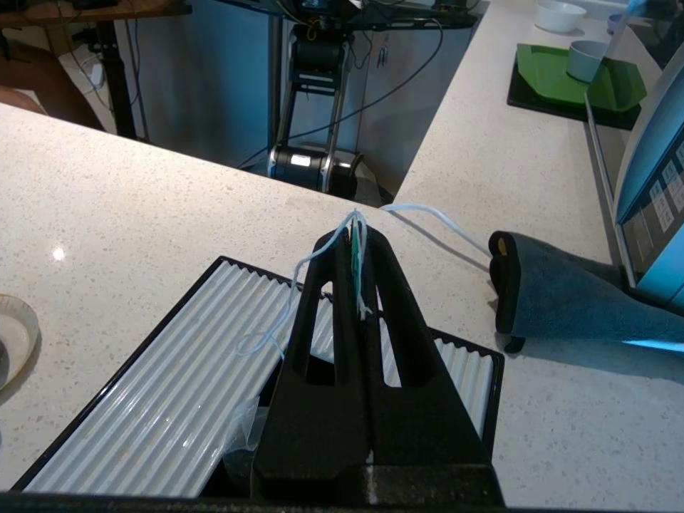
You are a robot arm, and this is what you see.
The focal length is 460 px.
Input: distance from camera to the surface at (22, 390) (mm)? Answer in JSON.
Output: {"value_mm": 309}
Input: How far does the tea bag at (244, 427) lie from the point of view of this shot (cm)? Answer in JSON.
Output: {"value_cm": 15.3}
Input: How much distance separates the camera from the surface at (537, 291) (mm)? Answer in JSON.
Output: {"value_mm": 378}
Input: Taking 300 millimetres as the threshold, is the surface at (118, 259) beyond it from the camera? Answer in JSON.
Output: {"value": true}
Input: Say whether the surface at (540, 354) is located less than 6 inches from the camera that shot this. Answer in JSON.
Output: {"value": false}
